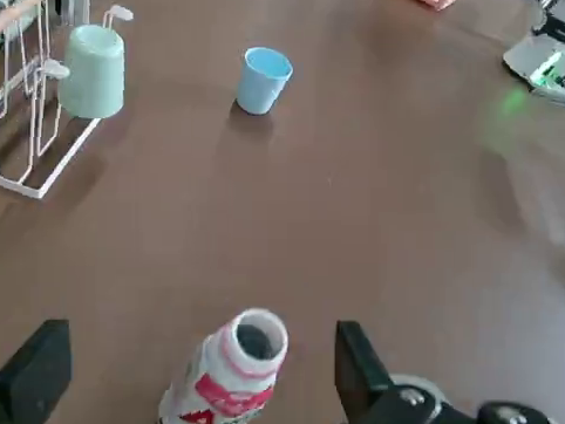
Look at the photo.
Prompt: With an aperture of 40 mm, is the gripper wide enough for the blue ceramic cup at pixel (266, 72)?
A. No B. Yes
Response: A.

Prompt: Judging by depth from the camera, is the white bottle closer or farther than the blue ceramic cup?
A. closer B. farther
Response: A.

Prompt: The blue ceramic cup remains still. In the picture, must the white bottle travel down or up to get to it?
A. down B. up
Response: B.

